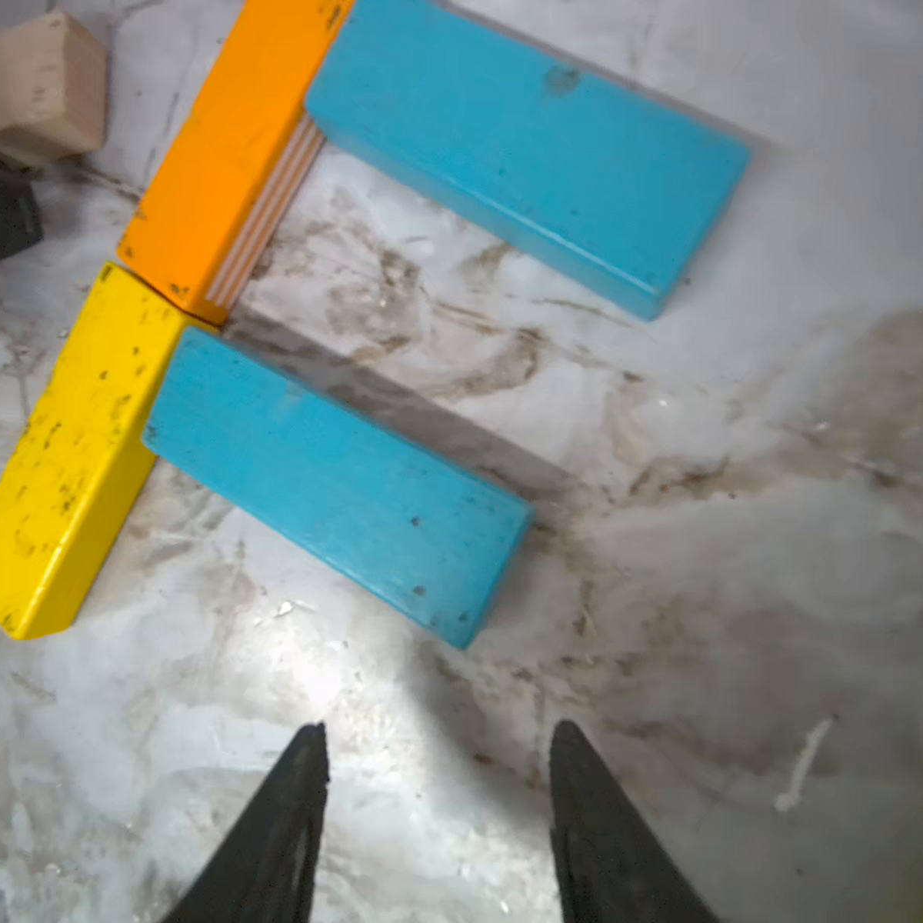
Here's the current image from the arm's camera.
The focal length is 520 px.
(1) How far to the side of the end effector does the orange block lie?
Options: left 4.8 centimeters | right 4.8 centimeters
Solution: left 4.8 centimeters
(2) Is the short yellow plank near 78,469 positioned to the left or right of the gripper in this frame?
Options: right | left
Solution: left
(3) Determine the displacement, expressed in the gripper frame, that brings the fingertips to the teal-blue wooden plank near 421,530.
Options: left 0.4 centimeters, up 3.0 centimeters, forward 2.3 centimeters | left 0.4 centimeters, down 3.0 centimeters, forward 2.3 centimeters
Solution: left 0.4 centimeters, up 3.0 centimeters, forward 2.3 centimeters
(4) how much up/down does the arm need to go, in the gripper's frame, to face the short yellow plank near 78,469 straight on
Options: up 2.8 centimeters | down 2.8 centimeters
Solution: up 2.8 centimeters
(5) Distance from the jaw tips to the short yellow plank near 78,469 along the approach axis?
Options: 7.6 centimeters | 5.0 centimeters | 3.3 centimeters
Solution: 5.0 centimeters
